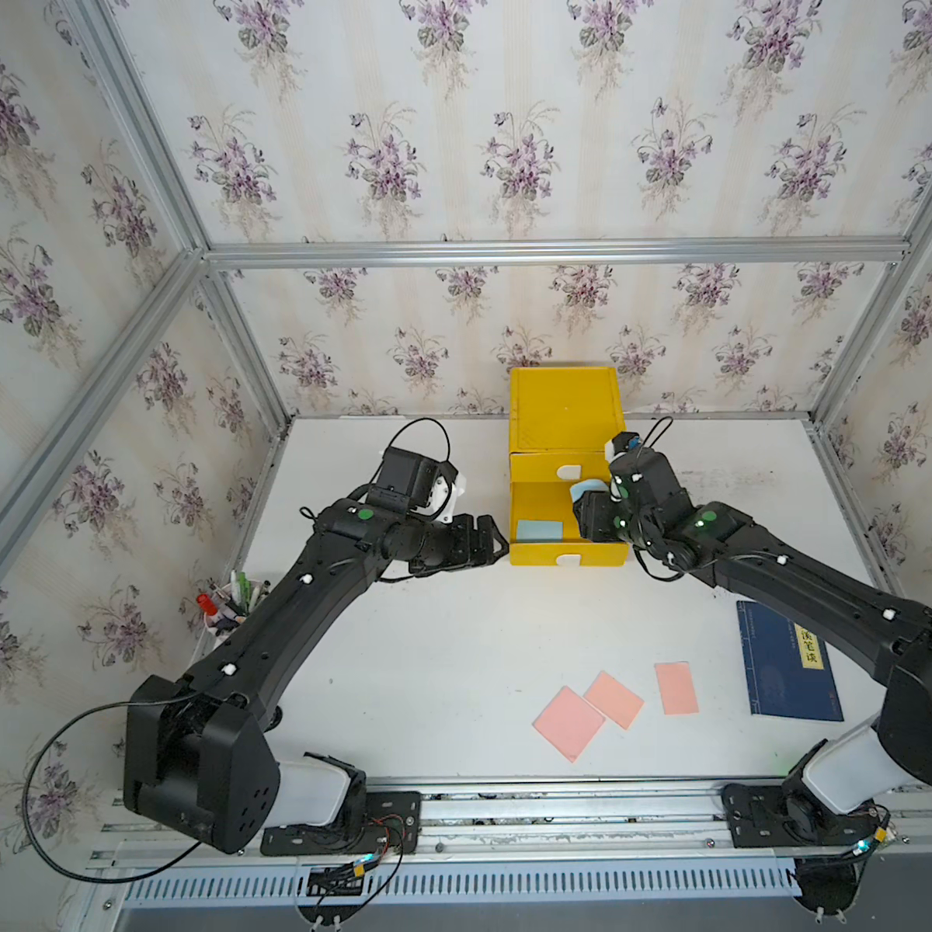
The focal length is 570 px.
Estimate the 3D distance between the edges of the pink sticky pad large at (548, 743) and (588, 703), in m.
0.08
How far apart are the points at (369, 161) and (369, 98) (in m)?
0.09
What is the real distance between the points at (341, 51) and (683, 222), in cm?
56.7
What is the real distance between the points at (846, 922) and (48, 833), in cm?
96.1
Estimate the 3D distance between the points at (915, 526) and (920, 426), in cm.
18.1
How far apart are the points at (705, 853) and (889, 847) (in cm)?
22.8
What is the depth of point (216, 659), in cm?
44.0
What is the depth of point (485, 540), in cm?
71.4
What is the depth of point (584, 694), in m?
0.86
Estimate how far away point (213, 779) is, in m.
0.40
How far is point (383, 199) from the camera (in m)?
0.92
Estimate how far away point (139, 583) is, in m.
0.83
